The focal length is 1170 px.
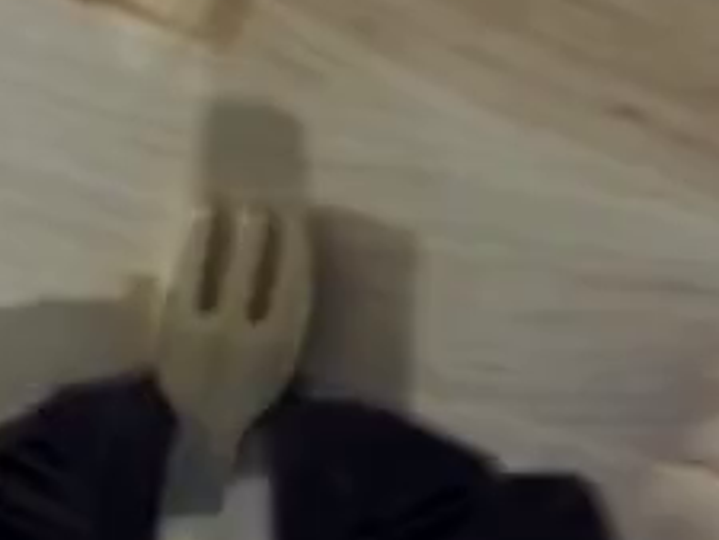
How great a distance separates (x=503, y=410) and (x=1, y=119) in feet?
0.336

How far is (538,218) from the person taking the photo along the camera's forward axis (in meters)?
0.202

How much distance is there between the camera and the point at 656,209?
0.205 meters

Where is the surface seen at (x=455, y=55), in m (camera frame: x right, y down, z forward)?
(0.014, -0.033, 0.188)

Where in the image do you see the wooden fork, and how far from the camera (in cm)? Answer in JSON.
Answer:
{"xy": [234, 292], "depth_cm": 19.8}

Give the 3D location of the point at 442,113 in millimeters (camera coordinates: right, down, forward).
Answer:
(13, -25, 191)

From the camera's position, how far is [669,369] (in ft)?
0.717

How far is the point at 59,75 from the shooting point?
0.177 meters

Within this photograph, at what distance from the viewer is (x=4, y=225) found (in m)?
0.185

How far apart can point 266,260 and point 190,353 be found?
0.068 ft

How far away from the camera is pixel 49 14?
0.173 meters

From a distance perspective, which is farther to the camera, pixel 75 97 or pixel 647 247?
pixel 647 247

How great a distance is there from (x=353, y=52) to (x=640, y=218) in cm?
5.8

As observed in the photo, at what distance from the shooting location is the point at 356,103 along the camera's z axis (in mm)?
188

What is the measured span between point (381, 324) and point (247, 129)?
43 millimetres

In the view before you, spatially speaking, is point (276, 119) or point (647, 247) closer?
point (276, 119)

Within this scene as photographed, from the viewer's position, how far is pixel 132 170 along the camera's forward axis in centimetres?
18.5
